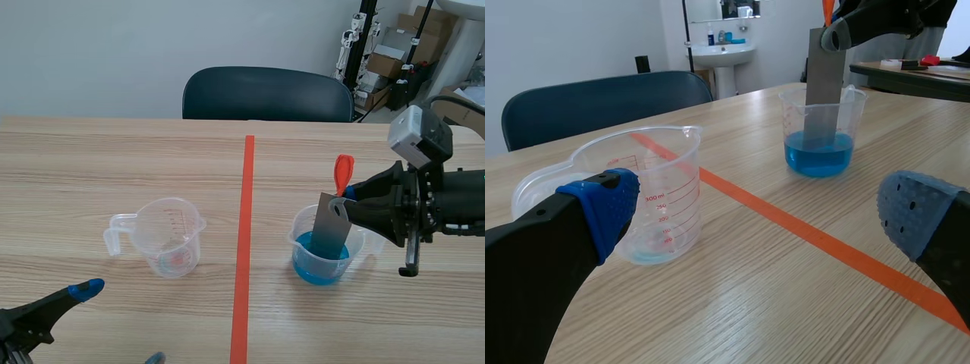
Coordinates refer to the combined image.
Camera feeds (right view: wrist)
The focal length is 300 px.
is the plate near [823, 84] nearer to camera compared to the spot at [698, 26]
(Y/N)
Y
Which of these two is further from the camera: the spot at [815, 277], the spot at [889, 323]? Reply in plain English.
Given the spot at [815, 277] and the spot at [889, 323], the farther one from the lens is the spot at [815, 277].
Depth to the spot at [753, 36], please. Reply in plain English.
The depth of the spot at [753, 36] is 2621 mm.
